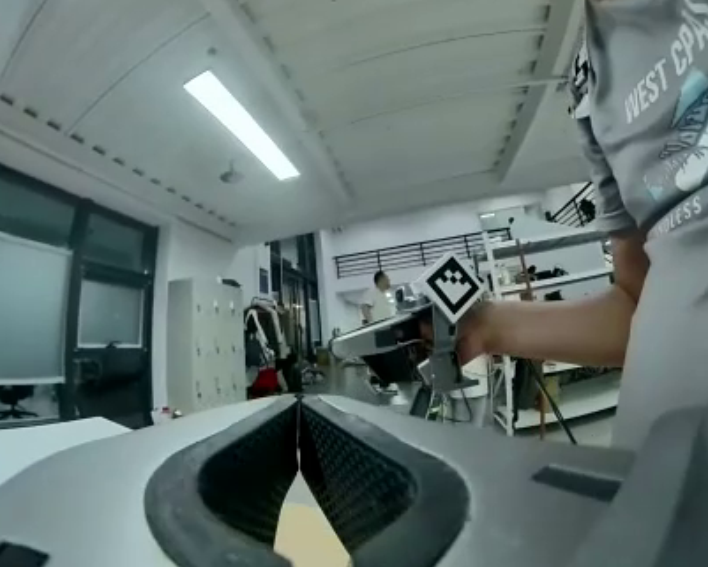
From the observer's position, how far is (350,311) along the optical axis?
502.4 centimetres

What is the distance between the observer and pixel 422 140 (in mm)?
2481

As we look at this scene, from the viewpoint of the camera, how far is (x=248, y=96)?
159.7cm

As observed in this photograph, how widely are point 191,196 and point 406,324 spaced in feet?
11.064

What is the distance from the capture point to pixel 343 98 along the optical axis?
5.938 feet

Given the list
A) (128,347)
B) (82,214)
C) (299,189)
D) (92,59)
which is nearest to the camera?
(92,59)

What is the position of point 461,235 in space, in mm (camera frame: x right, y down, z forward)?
(2290, -976, 5547)

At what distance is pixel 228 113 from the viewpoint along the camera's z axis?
1320 millimetres

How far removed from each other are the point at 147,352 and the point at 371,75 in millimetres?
3471

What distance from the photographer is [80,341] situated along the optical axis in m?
1.668

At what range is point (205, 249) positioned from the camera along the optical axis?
10.479ft

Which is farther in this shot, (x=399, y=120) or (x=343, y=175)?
(x=343, y=175)

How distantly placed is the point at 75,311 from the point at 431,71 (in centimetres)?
366.9

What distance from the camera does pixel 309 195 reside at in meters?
3.279

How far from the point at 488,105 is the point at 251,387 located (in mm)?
4471

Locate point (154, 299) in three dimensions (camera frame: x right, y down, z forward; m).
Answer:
(-2.247, 0.216, 2.493)

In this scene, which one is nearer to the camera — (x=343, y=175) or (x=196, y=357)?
(x=196, y=357)

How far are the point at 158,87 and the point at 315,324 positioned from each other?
4544mm

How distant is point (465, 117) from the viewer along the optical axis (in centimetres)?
219.8

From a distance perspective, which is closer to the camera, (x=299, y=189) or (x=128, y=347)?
(x=128, y=347)

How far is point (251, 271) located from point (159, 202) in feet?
6.717

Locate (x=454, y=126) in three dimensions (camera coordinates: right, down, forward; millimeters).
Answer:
(1017, -1474, 2311)

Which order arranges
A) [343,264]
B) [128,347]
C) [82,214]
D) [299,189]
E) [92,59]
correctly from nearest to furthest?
[92,59]
[82,214]
[128,347]
[299,189]
[343,264]
